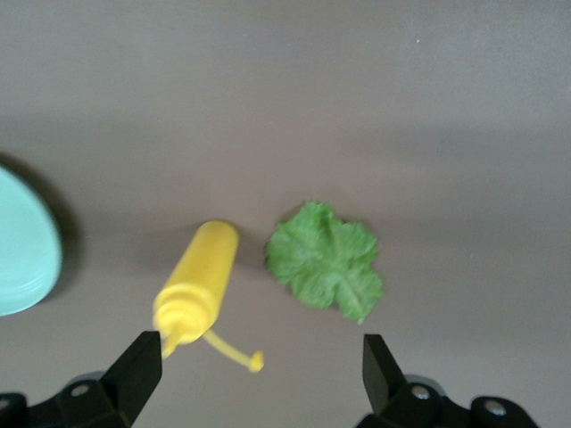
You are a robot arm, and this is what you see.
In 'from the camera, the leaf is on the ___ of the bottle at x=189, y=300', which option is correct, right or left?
Right.
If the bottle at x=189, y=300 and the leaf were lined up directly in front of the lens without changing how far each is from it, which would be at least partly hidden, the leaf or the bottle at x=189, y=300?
The leaf.
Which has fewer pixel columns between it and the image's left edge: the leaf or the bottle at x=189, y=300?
The bottle.
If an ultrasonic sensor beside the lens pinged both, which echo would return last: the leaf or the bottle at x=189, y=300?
The leaf.
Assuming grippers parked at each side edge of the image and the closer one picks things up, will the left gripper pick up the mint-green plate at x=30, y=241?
Yes.
